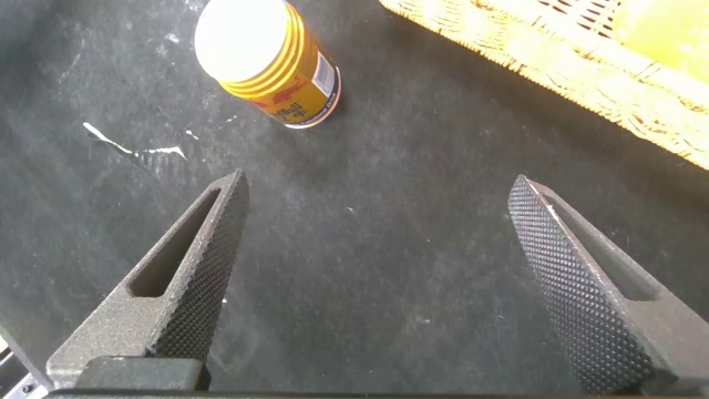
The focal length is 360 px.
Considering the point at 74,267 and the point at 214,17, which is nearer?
the point at 214,17

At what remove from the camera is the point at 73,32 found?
373 millimetres

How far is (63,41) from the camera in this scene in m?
0.376

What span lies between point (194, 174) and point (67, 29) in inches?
9.31

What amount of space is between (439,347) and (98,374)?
0.220 m

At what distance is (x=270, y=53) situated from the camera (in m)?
0.197

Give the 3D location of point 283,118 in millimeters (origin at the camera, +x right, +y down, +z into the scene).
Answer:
(-49, -61, 257)

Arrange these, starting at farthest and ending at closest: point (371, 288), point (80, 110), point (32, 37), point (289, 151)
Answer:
point (32, 37) → point (80, 110) → point (289, 151) → point (371, 288)

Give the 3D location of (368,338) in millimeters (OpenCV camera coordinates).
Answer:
(12, 98, 259)

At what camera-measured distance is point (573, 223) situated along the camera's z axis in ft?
0.323

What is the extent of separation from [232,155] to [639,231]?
0.294 metres

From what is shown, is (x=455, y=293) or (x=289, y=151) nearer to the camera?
(x=455, y=293)

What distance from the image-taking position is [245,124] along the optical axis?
0.302m

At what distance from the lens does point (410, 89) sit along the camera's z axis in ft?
0.860

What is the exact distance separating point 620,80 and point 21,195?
0.522 m

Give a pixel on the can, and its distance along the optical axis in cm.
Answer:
(266, 61), 19.8 cm

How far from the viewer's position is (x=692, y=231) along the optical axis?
207mm

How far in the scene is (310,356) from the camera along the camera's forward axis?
27.1 cm
